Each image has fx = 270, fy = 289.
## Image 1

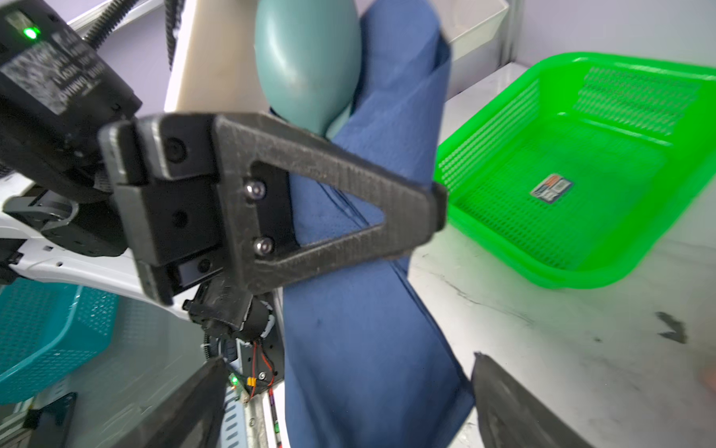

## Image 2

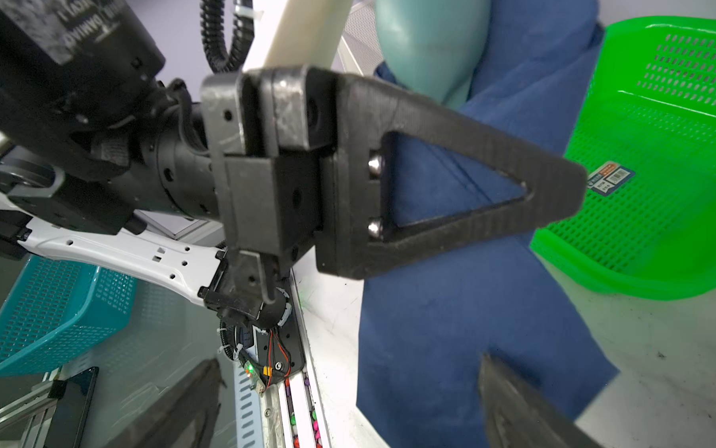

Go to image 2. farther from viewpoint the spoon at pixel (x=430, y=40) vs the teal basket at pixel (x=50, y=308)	The teal basket.
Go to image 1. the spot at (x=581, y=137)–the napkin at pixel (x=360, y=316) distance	570 millimeters.
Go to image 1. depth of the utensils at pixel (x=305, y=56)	85 millimeters.
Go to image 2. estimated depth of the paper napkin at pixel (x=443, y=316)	105 millimeters.
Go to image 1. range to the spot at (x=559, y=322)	350 millimeters.
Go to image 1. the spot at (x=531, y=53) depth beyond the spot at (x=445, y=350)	555 millimeters.
